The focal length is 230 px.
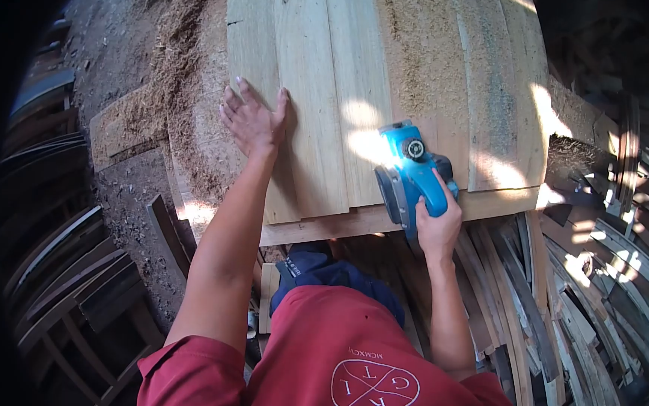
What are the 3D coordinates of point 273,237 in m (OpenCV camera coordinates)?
(-0.130, 0.085, 0.572)

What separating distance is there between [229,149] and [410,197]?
40.7 cm

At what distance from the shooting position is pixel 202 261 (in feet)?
0.78

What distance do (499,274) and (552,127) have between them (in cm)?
102.0

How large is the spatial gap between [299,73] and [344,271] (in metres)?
0.51

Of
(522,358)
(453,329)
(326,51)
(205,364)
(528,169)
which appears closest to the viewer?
(205,364)

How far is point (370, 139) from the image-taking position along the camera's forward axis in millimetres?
470

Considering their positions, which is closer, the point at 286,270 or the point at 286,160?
the point at 286,160

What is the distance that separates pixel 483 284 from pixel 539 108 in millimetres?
1060

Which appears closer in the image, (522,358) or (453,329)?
(453,329)

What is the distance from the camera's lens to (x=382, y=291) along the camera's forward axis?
23.62 inches

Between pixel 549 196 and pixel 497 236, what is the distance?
763 millimetres

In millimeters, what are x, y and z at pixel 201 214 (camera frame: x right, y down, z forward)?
(-321, 24, 543)

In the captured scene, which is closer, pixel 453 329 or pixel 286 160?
pixel 453 329

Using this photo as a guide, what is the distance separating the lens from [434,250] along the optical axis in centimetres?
35.6

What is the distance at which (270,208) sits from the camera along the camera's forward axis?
51.1 cm

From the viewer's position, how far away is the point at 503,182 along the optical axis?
0.50 meters

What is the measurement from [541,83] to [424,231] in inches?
24.93

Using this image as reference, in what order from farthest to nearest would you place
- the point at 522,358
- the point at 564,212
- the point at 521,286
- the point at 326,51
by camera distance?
the point at 564,212, the point at 521,286, the point at 522,358, the point at 326,51

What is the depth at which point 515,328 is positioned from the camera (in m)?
0.86

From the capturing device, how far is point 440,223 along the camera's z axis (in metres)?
0.35

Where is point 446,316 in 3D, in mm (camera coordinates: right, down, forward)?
(210, 198, 327)

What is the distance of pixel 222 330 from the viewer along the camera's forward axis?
0.584 ft
